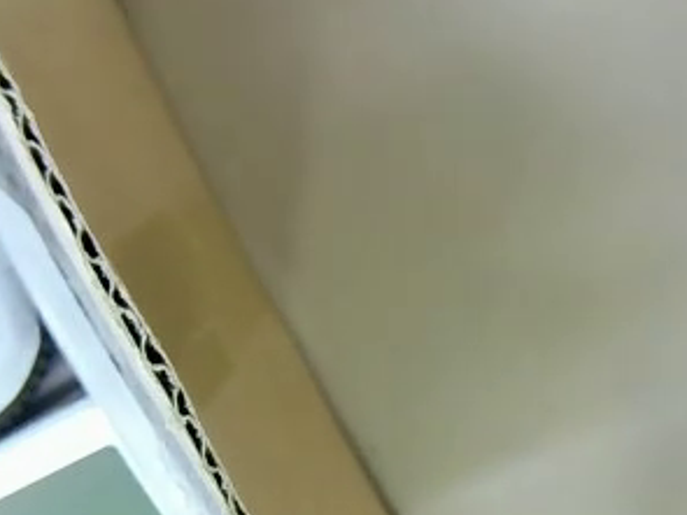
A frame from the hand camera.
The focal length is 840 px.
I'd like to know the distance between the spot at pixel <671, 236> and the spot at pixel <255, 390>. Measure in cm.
roughly 15.0 centimetres
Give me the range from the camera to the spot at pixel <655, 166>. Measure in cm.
Maybe 27.5 centimetres.
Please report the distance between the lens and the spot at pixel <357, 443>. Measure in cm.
The camera is 31.9 centimetres from the spot at pixel <357, 443>.
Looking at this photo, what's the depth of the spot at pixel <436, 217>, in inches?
Somewhere near 11.5 inches.
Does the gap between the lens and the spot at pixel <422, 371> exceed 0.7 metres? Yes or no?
No.
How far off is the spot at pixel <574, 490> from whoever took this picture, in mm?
It's roughly 309 millimetres from the lens.
